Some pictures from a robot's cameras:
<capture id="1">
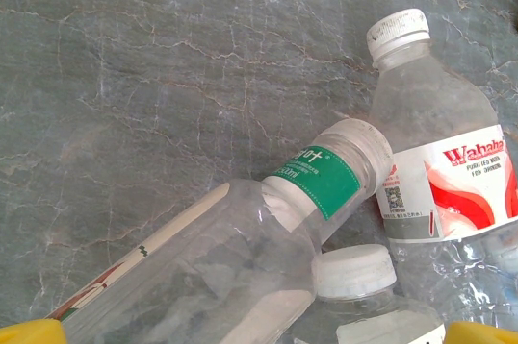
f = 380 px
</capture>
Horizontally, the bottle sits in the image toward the left.
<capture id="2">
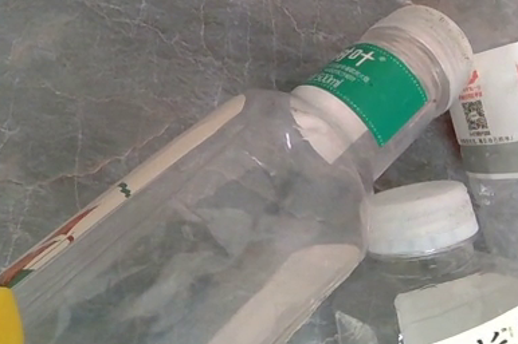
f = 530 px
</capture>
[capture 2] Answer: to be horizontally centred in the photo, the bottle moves right.
